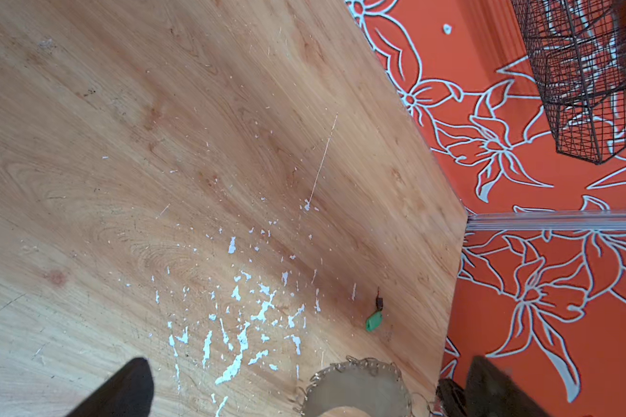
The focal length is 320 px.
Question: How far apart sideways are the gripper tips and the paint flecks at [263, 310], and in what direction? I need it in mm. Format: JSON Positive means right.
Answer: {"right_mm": -55}

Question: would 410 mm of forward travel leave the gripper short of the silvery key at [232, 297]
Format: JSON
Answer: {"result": null}

